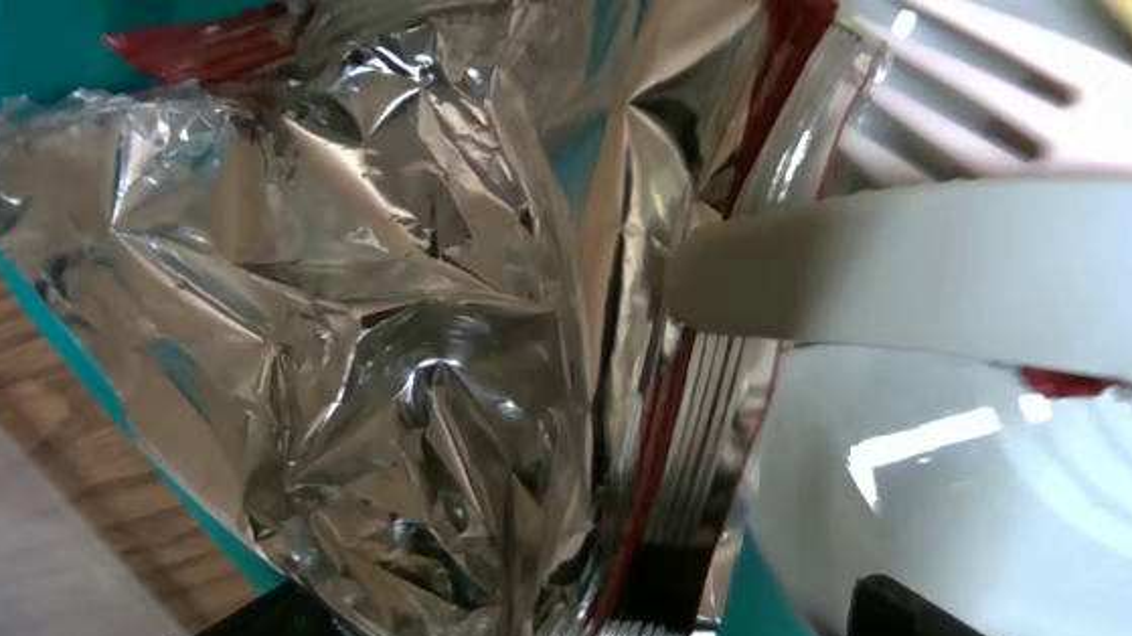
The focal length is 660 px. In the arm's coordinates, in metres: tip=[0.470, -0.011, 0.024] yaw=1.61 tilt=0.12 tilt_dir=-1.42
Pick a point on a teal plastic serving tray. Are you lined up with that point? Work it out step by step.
Teal plastic serving tray: at (29, 51)
Where the gripper would land: (595, 599)
Gap right in the picture: about -0.085 m
Gap up in the picture: about 0.070 m
Picture right, in the arm's axes = (cos(yaw), sin(yaw)) = (cos(1.61), sin(1.61)) = (-0.039, 0.999)
Picture up, in the arm's axes = (-sin(yaw), cos(yaw)) = (-0.999, -0.039)
Move = gap right * picture right + gap up * picture up = -0.085 * (-0.039, 0.999) + 0.070 * (-0.999, -0.039) = (-0.067, -0.088) m
Target = tip + move = (0.470, -0.011) + (-0.067, -0.088) = (0.403, -0.099) m
Length of the move = sqrt((-0.067)^2 + (-0.088)^2) = 0.111 m
Lined up (within 0.02 m)? 0.111 >= 0.02, so no
